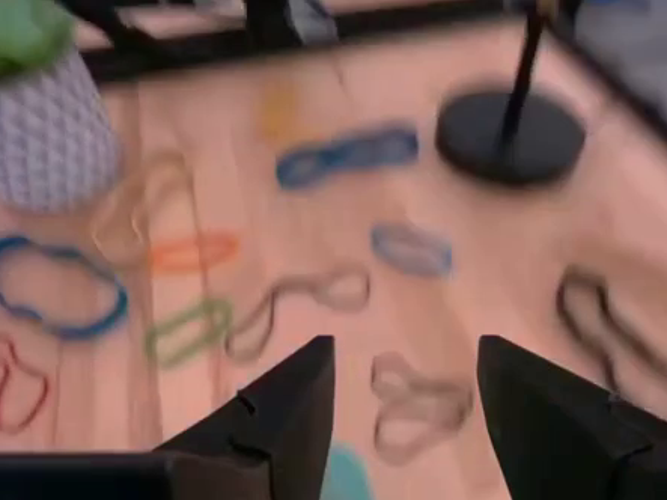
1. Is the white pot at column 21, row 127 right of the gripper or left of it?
Left, that's it.
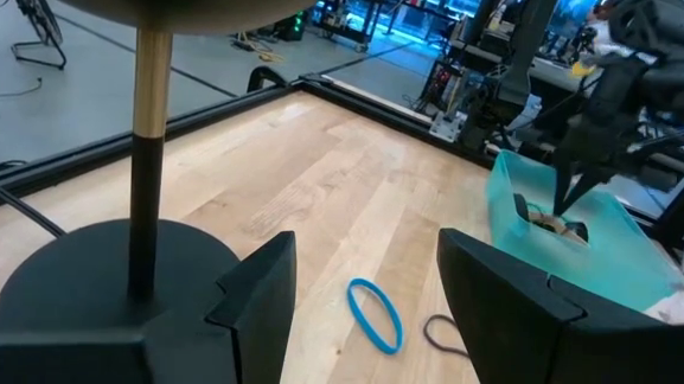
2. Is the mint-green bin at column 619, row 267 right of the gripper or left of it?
Right, that's it.
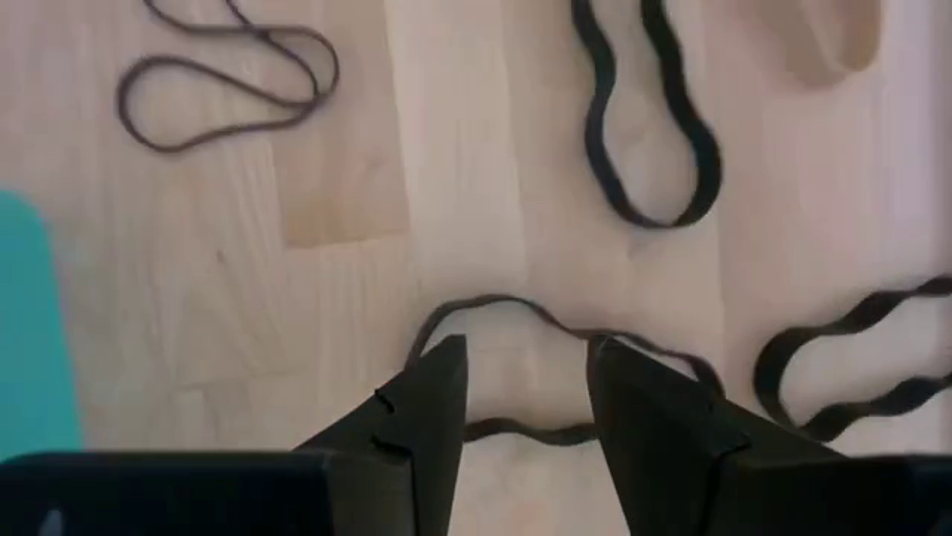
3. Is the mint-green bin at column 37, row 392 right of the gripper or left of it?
Left, that's it.
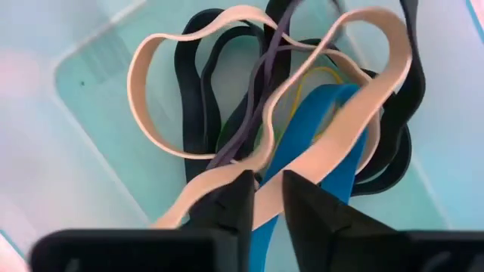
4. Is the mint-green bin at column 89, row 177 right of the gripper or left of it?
Left, that's it.
